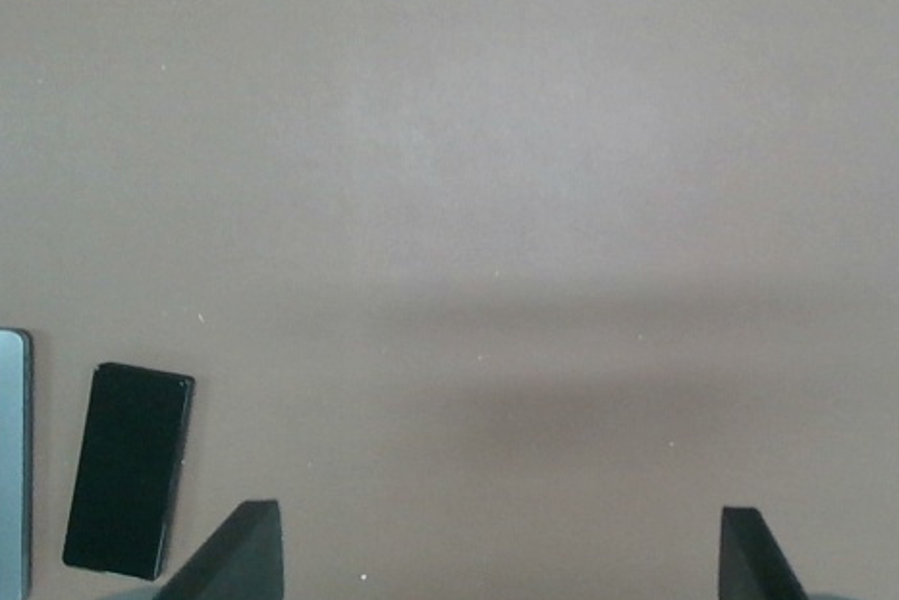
A gripper closing on the phone needs an opening of about 7.4 centimeters.
Judging from the image, the phone is about 15.8 centimeters long.
